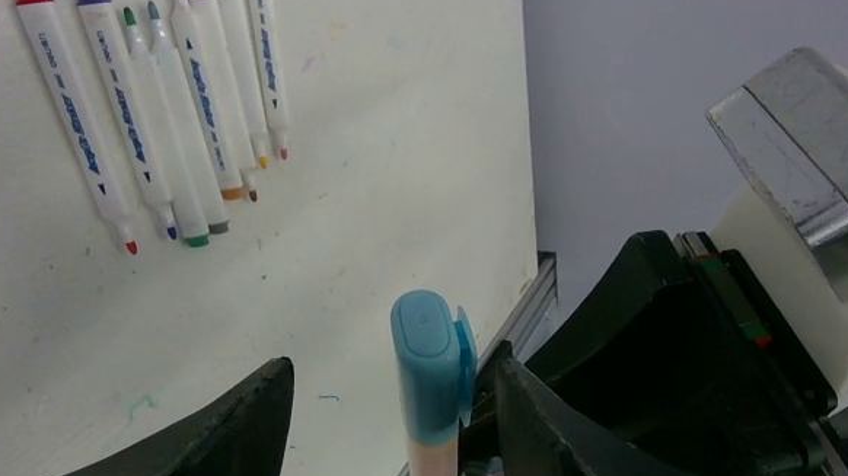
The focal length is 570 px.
- fingertip-to-white pen seen at [98, 18] lateral offset: left by 0.13m
- forward gap from the gripper tips along the gripper's pointing direction to the white pen seen at [98, 18]: 0.15m
- Euclidean distance to the blue cap seen at [434, 348] from fingertips: 0.02m
